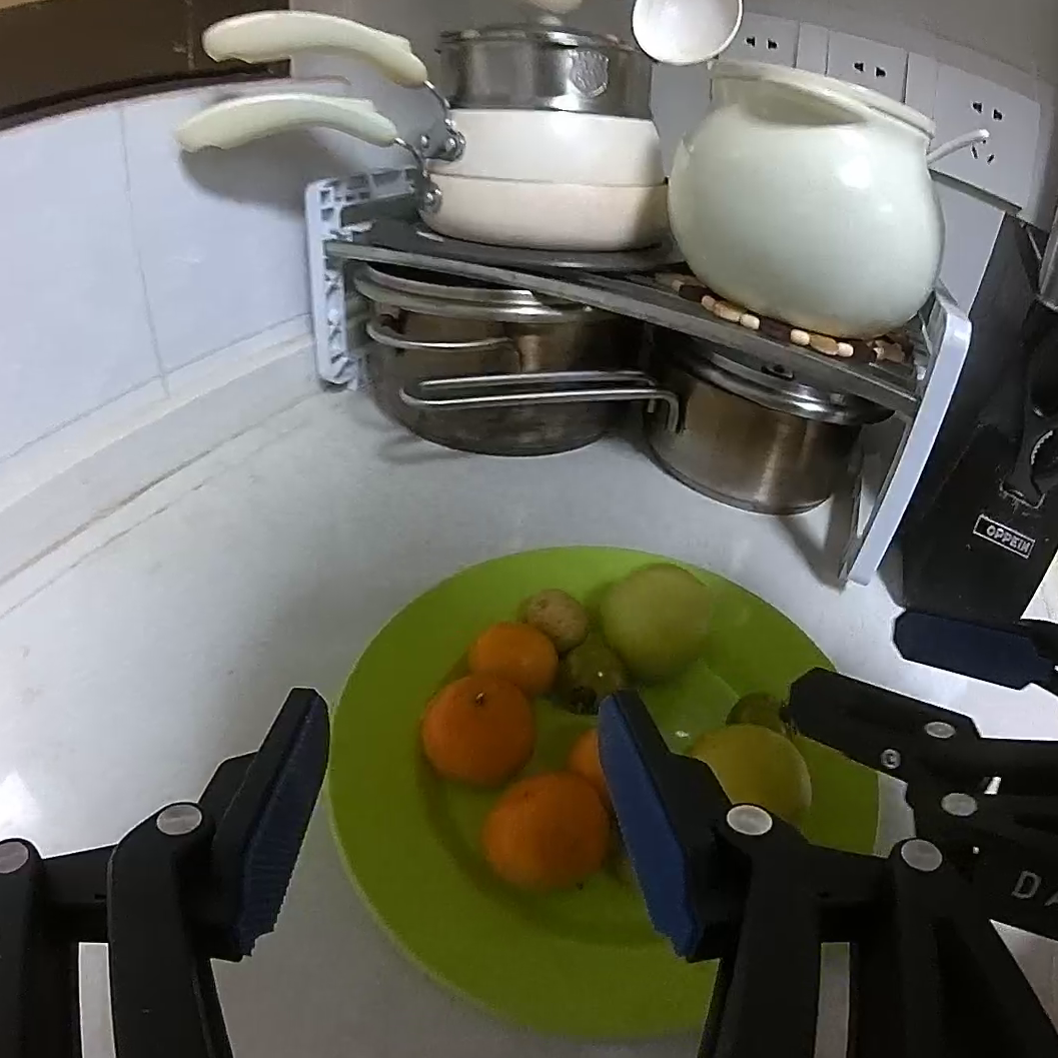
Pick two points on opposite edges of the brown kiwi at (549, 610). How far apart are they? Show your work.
True span: about 2.9 cm
Edges: (530, 596), (584, 638)
Span in pixels = sqrt((584 - 530)^2 + (638 - 596)^2) = 68 px
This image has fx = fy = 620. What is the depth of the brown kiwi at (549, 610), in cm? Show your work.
Depth = focal length * true span / span in pixels = 620 * 2.9 / 68 = 26.4 cm
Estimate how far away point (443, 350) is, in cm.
35.1
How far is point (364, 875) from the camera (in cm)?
17.9
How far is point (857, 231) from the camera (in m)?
0.207
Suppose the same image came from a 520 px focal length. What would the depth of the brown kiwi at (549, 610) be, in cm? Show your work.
Depth = focal length * true span / span in pixels = 520 * 2.9 / 68 = 22.2 cm
